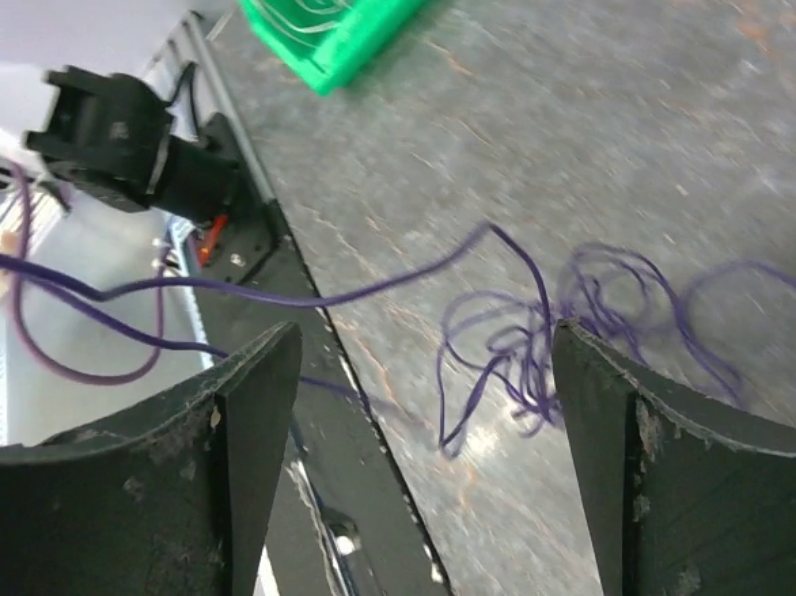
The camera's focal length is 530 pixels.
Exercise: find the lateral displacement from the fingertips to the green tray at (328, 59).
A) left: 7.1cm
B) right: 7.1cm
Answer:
A
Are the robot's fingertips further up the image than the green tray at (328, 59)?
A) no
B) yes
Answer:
A
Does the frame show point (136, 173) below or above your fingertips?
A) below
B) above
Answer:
B
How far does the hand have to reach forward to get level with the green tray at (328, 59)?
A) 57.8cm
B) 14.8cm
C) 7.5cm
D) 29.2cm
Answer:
D
